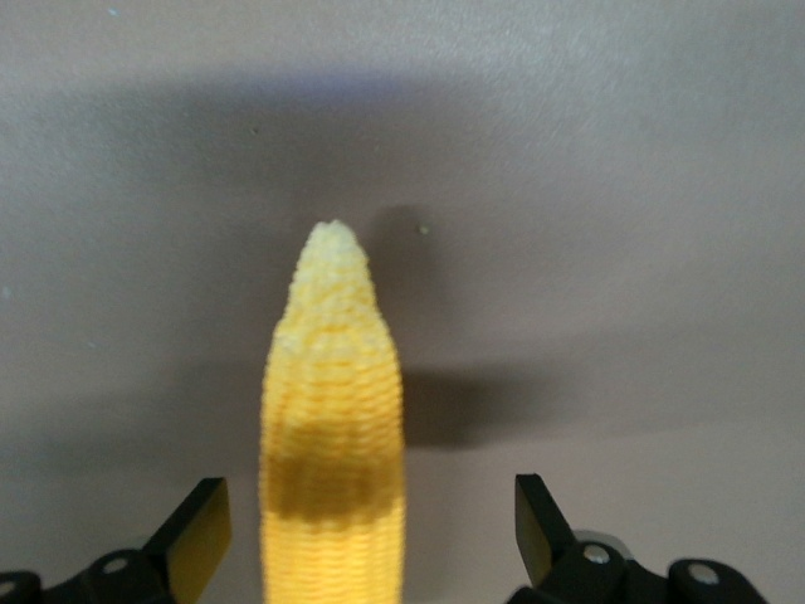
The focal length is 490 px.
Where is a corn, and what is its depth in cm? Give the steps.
Position in the image: (331, 446)
Endpoints: (262, 412), (400, 412)
Size in pixels = 400 − 262 = 138 px
Actual size ≈ 4.1 cm
Distance = focal length × actual size ÷ size in pixels = 490 × 4.1 ÷ 138 = 14.6 cm
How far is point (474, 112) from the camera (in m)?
0.142
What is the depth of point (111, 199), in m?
0.152
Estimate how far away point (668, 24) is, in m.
0.132
